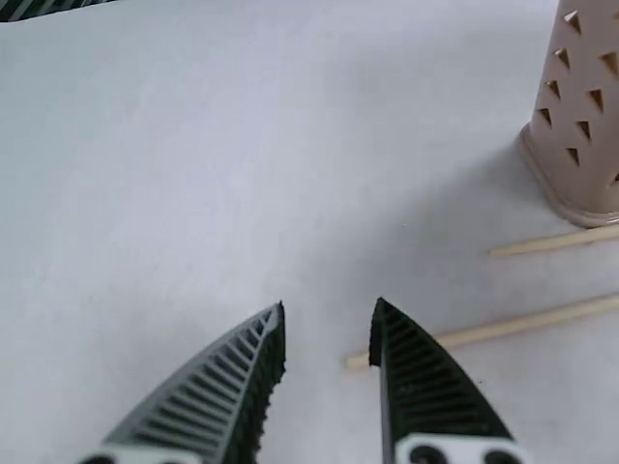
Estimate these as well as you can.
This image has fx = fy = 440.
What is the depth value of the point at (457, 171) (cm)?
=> 20.6cm.
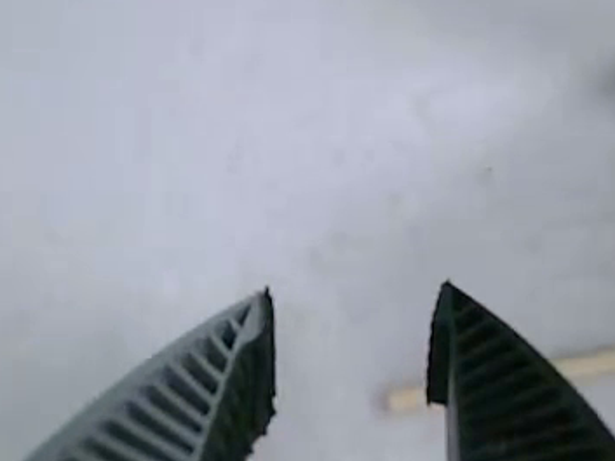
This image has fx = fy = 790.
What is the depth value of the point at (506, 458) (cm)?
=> 9.7cm.
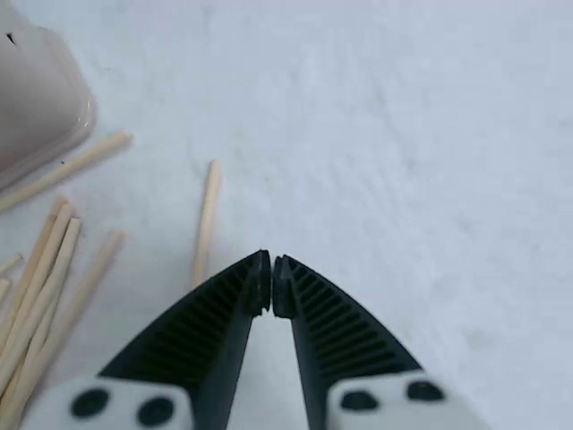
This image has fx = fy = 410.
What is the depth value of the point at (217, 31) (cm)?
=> 23.0cm.
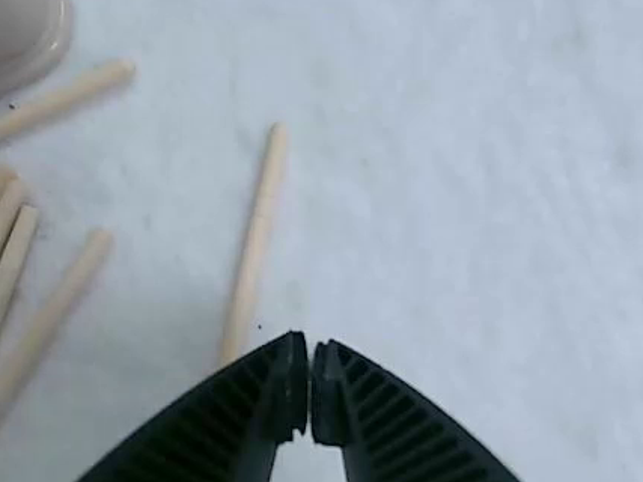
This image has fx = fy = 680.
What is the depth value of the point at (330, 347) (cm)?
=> 13.4cm.
